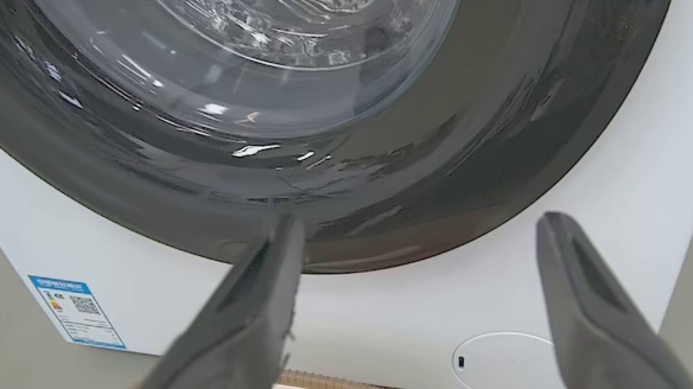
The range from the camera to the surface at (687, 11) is 304 mm.
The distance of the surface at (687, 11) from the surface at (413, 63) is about 160 mm.
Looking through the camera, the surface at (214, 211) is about 436 mm away.
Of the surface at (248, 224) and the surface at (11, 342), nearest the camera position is the surface at (248, 224).
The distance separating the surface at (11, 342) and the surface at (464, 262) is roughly 572 mm.
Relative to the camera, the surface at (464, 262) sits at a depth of 461 mm.
